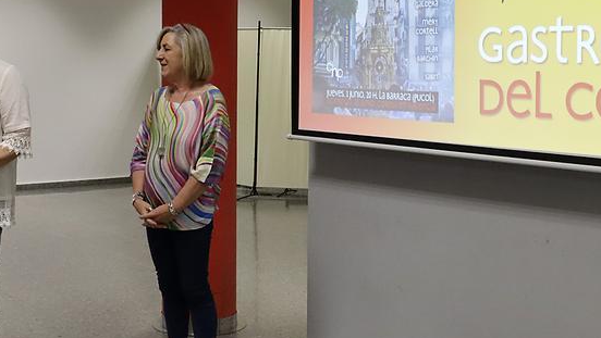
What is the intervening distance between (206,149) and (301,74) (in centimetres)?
69

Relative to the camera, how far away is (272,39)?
10.5 metres

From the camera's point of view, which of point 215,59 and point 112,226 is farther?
point 112,226

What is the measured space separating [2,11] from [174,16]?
599 cm

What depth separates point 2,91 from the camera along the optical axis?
13.6ft

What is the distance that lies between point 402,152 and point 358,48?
0.47 m

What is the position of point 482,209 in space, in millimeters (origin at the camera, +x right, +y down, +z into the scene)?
(691, 151, 4067)

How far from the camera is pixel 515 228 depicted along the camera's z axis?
12.9 ft

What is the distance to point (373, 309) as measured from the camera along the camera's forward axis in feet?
15.1

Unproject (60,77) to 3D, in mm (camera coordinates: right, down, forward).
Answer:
(-2511, -956, 11053)

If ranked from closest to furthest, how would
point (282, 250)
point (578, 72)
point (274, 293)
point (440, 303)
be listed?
point (578, 72)
point (440, 303)
point (274, 293)
point (282, 250)

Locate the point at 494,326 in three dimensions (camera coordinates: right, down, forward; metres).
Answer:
(0.73, 0.59, 4.06)

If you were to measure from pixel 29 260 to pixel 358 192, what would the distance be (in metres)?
3.45

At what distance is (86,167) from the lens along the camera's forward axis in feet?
37.2

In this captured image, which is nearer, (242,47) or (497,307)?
(497,307)

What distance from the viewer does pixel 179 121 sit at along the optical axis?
4234 mm

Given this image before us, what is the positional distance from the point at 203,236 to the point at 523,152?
1349 mm

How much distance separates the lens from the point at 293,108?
4.73m

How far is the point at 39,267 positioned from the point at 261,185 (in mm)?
3735

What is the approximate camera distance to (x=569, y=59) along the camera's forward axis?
143 inches

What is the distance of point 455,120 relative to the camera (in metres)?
4.03

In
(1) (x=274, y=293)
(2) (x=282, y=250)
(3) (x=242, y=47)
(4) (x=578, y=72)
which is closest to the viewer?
(4) (x=578, y=72)

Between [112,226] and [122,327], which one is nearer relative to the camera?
[122,327]
